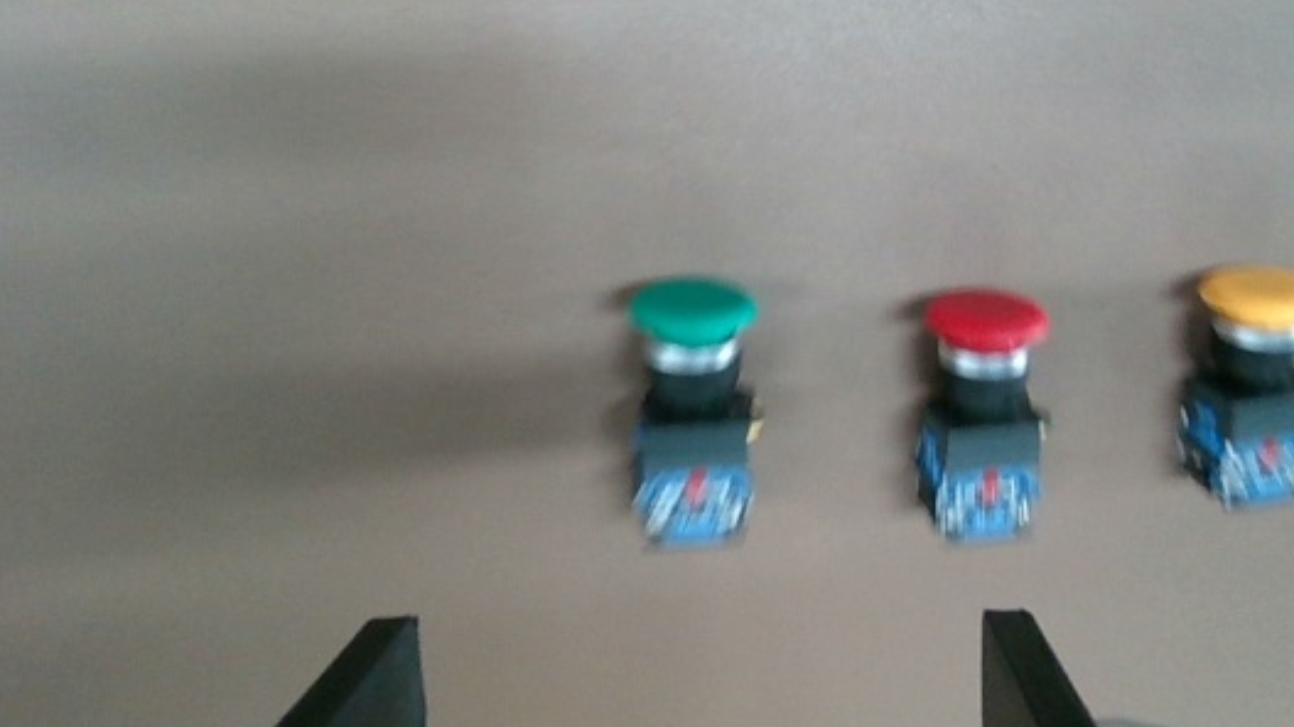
To place the green-capped button @ (691, 310) at the yellow-capped button @ (1258, 298), the robot would have to move it horizontally to the right in the image.
To place the yellow-capped button @ (1258, 298) at the red-capped button @ (973, 318), the robot would have to move it horizontally to the left in the image.
